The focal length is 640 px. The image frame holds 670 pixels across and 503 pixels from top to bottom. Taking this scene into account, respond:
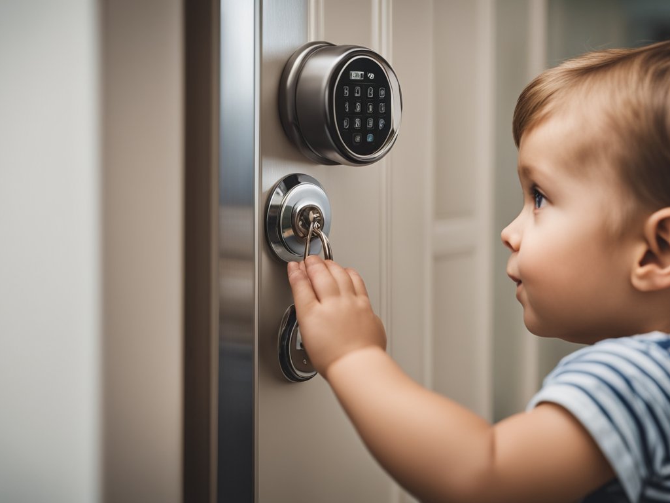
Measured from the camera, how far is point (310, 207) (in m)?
0.52

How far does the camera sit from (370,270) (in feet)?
2.00

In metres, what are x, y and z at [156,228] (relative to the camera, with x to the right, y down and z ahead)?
(-0.13, -0.02, 0.48)

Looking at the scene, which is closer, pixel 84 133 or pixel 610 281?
pixel 84 133

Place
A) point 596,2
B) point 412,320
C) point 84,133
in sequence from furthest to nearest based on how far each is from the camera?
1. point 596,2
2. point 412,320
3. point 84,133

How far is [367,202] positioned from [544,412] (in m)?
0.25

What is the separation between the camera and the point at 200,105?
0.50 metres

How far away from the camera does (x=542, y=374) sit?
3.62ft

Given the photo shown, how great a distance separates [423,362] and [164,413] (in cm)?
32

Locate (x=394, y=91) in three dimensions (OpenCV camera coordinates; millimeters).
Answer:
(49, -133, 532)

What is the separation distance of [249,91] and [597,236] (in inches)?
11.7

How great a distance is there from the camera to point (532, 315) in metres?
0.58

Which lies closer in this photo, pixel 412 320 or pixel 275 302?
pixel 275 302

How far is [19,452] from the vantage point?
18.4 inches

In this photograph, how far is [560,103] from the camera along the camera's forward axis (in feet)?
1.78

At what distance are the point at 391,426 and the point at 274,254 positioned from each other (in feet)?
0.52

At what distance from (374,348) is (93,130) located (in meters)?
0.26

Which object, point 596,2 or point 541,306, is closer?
point 541,306

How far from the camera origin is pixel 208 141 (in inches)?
19.6

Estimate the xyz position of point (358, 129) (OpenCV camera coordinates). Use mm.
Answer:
(19, -97, 509)

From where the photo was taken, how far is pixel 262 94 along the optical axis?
19.2 inches

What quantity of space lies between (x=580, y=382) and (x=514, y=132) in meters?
0.27

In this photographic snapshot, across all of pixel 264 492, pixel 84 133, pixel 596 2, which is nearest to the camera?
pixel 84 133
